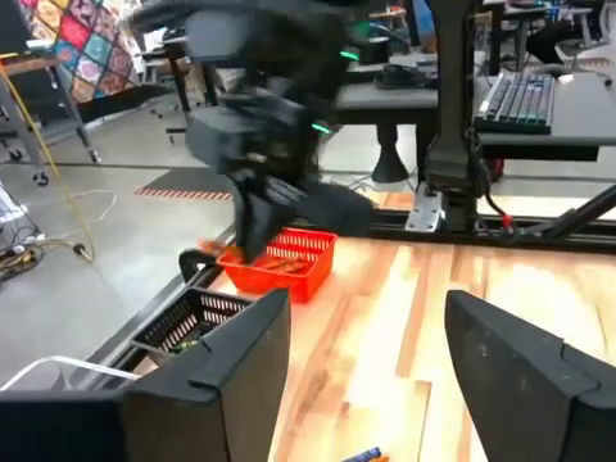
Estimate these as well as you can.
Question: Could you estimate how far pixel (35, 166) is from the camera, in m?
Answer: Pixel (35, 166) sits about 4.208 meters away.

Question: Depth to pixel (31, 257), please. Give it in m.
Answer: The depth is 2.640 meters.

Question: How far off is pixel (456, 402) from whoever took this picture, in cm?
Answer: It's about 41.5 centimeters away.

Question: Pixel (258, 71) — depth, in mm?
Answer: That's 283 millimeters.

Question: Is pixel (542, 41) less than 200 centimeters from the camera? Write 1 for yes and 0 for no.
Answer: 0

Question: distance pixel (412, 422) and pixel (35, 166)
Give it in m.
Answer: roughly 4.778 meters

